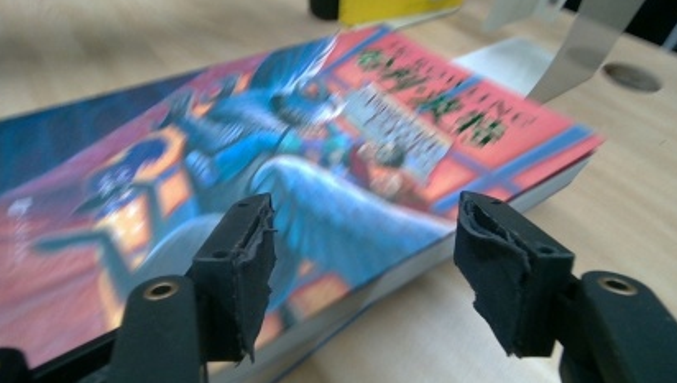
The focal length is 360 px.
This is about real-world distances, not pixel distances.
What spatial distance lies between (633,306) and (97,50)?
38.2 cm

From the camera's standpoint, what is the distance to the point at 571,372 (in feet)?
0.21

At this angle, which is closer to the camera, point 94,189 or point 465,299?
point 94,189

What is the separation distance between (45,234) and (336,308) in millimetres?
112

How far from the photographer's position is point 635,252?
202mm

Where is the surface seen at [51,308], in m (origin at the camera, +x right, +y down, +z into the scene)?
(-0.091, 0.037, 0.112)

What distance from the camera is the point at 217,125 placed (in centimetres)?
17.9

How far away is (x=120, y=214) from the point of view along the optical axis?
14.1 cm

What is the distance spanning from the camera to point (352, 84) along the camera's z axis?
0.21 metres

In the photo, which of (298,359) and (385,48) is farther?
(385,48)

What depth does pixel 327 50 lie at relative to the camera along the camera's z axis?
232 mm

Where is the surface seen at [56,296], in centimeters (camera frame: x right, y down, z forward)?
(-9.2, 3.4, 11.5)

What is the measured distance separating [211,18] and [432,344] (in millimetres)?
351

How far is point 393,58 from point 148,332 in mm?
213

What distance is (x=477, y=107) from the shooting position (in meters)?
0.19

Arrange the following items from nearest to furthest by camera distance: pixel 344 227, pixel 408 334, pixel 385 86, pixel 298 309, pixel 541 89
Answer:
1. pixel 298 309
2. pixel 344 227
3. pixel 408 334
4. pixel 385 86
5. pixel 541 89

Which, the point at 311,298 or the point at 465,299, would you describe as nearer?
the point at 311,298

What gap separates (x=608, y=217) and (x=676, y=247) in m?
0.04

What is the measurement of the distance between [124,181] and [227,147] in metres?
0.05

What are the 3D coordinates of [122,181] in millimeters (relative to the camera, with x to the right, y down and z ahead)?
(-93, -4, 152)

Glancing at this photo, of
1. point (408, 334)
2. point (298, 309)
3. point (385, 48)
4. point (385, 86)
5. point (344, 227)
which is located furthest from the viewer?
point (385, 48)

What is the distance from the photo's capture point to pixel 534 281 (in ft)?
0.23

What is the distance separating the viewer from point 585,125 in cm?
27.7
